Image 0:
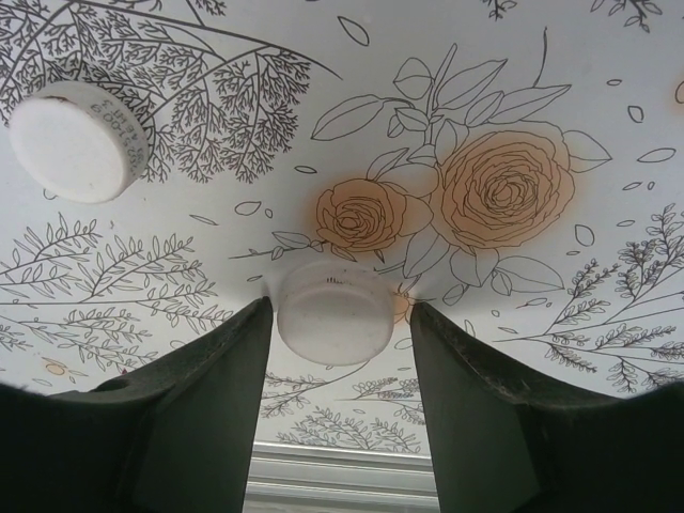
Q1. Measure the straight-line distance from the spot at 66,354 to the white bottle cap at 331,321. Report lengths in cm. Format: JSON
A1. {"estimate_cm": 11.9}

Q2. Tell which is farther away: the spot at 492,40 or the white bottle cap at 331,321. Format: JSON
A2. {"estimate": "white bottle cap at 331,321"}

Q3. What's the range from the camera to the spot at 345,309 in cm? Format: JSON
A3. {"estimate_cm": 13.6}

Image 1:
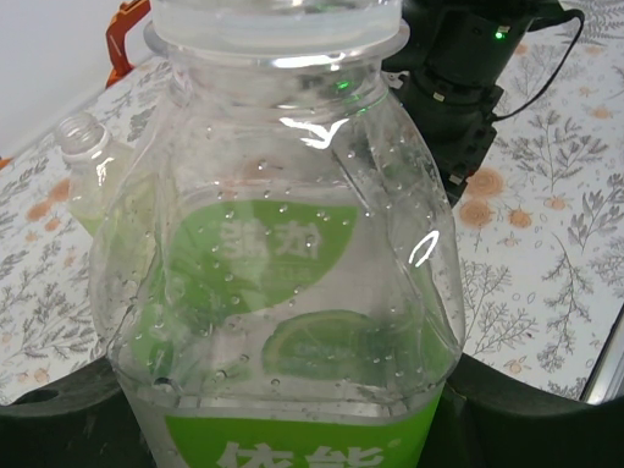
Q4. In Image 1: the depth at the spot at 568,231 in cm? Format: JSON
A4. {"estimate_cm": 42.9}

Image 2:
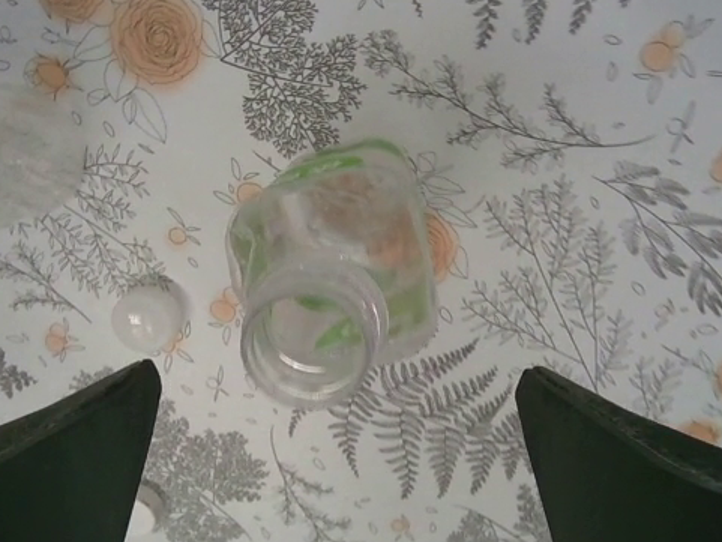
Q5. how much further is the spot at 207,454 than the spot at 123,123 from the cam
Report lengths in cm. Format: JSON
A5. {"estimate_cm": 5.0}

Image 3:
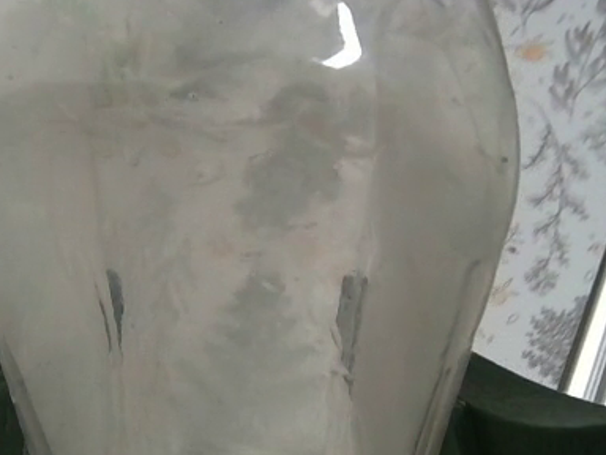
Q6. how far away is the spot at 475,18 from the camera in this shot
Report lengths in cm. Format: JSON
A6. {"estimate_cm": 44.9}

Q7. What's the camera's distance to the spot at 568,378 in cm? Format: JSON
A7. {"estimate_cm": 36.7}

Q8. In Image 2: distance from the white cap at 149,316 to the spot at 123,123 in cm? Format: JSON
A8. {"estimate_cm": 9.2}

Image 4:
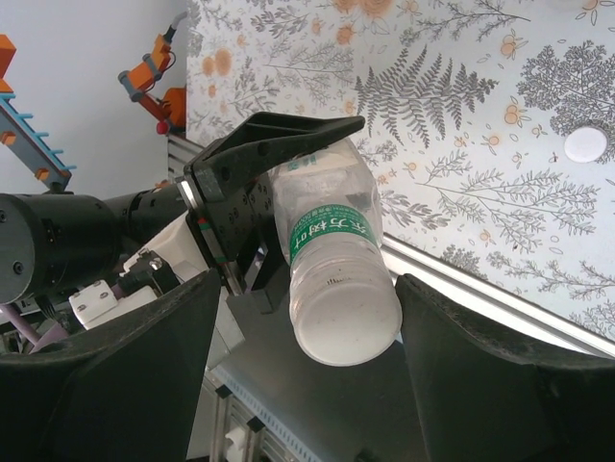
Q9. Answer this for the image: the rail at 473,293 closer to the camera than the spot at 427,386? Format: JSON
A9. {"estimate": false}

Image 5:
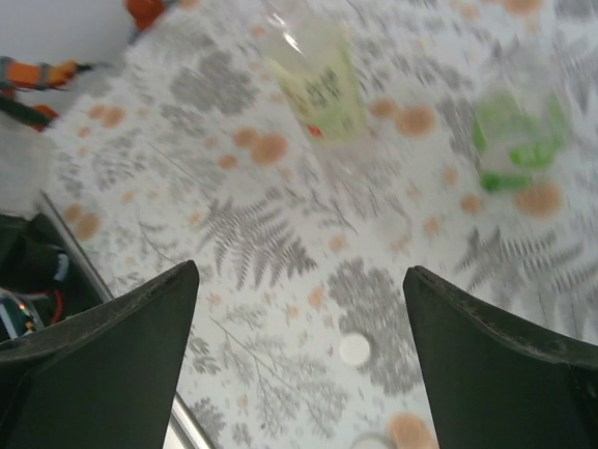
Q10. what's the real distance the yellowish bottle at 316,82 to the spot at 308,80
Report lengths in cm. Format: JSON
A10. {"estimate_cm": 0.7}

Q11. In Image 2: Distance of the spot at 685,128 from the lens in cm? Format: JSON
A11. {"estimate_cm": 25.8}

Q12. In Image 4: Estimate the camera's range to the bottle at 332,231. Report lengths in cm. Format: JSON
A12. {"estimate_cm": 15.5}

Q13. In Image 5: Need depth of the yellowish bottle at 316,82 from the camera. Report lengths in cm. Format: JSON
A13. {"estimate_cm": 30.4}

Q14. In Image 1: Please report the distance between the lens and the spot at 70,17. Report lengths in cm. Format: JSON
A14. {"estimate_cm": 67.3}

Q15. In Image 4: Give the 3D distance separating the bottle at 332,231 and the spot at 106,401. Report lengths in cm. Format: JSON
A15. {"estimate_cm": 10.3}

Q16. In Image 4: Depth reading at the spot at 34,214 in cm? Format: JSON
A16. {"estimate_cm": 18.9}

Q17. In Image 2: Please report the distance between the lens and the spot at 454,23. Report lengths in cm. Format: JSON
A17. {"estimate_cm": 25.1}

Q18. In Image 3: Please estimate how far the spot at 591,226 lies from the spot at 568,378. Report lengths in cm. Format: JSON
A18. {"estimate_cm": 9.2}

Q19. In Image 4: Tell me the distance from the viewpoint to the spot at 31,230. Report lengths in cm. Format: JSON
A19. {"estimate_cm": 18.4}

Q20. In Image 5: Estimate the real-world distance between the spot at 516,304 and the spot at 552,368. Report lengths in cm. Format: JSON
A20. {"estimate_cm": 32.3}

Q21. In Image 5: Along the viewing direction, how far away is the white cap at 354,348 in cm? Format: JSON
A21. {"estimate_cm": 36.1}

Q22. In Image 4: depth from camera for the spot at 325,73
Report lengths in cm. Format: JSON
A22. {"estimate_cm": 47.0}

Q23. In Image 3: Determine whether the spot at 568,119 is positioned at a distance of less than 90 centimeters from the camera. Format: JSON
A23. {"estimate": true}

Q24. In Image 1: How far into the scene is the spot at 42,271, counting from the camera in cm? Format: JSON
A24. {"estimate_cm": 50.0}

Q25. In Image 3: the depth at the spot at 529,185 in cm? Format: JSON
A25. {"estimate_cm": 40.5}

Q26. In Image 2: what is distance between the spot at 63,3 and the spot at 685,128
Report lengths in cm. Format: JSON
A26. {"estimate_cm": 27.3}

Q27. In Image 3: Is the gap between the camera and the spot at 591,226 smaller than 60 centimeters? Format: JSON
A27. {"estimate": true}

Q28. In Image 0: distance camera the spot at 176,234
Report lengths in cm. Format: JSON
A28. {"estimate_cm": 13.4}

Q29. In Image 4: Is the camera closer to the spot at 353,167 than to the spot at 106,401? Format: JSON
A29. {"estimate": false}

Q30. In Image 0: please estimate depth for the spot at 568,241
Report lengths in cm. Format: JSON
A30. {"estimate_cm": 12.8}

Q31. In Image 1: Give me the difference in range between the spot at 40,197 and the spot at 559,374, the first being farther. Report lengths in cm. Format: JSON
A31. {"estimate_cm": 22.6}

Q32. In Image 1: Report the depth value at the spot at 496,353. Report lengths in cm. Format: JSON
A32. {"estimate_cm": 36.9}

